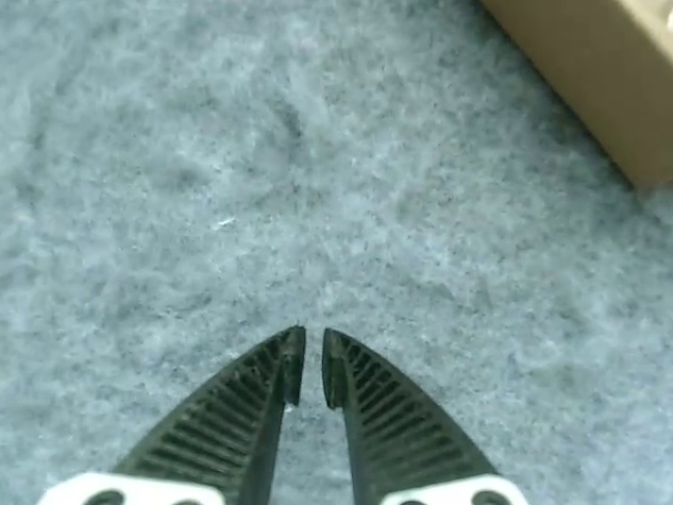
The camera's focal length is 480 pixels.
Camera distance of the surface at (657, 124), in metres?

Approximately 0.12 m.

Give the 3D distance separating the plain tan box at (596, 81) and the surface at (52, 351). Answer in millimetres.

It's about 172 mm.

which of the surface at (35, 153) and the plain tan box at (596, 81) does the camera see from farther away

The surface at (35, 153) is the farther one.

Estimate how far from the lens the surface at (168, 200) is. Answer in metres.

That's 0.15 m.

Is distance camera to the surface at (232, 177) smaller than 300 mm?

yes

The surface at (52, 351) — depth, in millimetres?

The depth is 146 mm.

